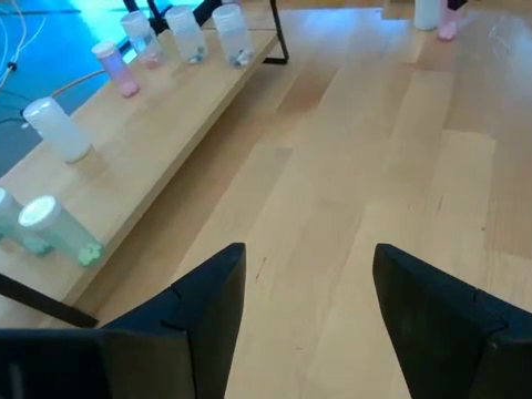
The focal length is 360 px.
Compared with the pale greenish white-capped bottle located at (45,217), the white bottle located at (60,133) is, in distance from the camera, farther.
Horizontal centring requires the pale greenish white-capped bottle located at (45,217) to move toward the right.
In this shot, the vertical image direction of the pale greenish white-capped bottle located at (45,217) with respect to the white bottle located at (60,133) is down.
